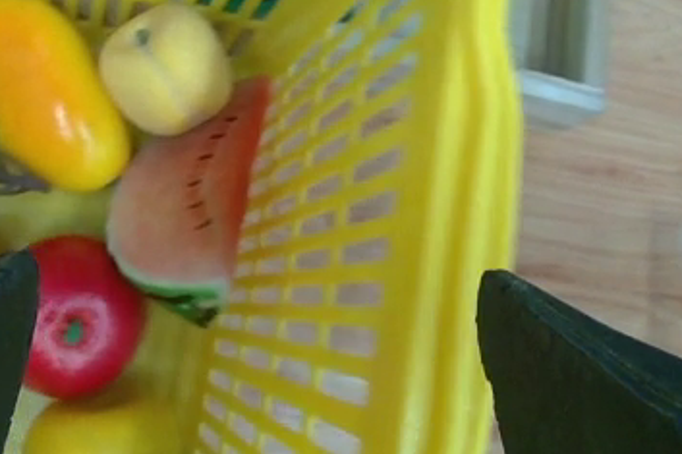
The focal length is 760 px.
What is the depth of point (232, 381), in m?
0.35
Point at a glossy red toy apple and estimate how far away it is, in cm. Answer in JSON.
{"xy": [93, 315], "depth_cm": 34.8}
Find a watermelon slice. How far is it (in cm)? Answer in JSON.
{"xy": [178, 199], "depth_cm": 36.2}
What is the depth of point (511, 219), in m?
0.22
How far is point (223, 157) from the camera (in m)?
0.38
